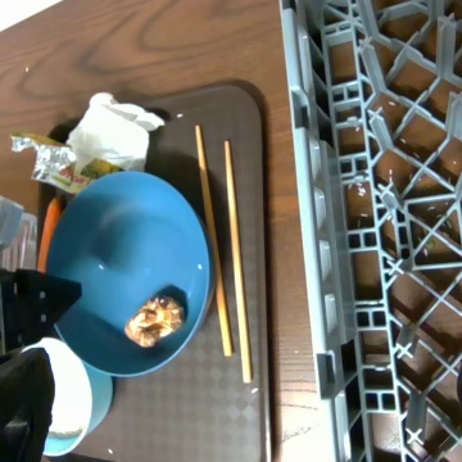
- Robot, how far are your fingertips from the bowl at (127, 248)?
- 15.8 inches
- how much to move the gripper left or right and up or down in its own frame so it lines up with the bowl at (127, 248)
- left by 5.9 inches, then down by 5.6 inches
